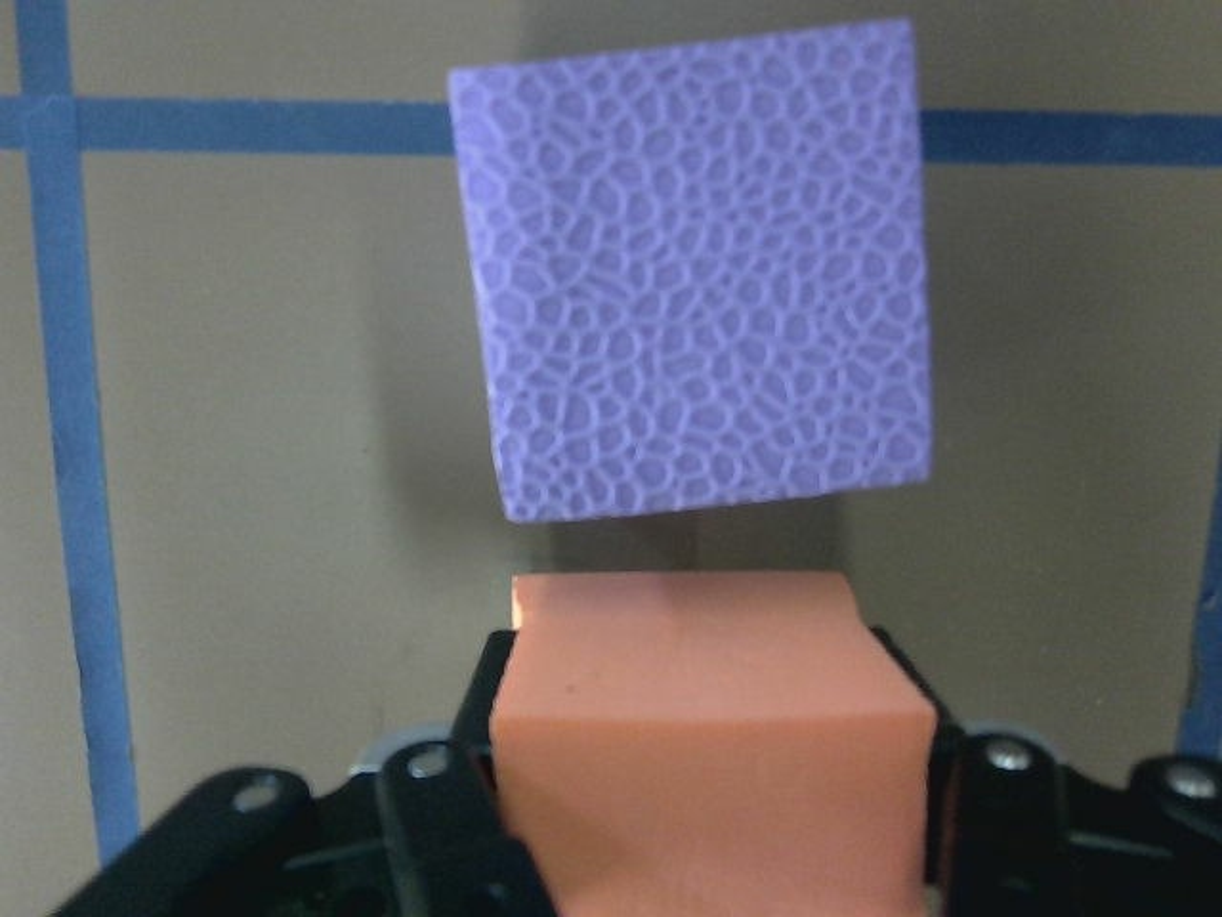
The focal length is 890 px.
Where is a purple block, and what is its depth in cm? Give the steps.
Position in the image: (697, 266)
Opposite edges: (677, 46), (730, 503)
Span in pixels = sqrt((730 - 677)^2 + (503 - 46)^2) = 460 px
Physical span: about 5.8 cm
Distance from the camera = focal length * physical span / span in pixels = 890 * 5.8 / 460 = 11.2 cm
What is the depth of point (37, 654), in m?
0.190
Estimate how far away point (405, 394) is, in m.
0.180
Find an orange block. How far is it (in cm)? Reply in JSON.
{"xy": [707, 719], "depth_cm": 11.1}
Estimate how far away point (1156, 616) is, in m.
0.191
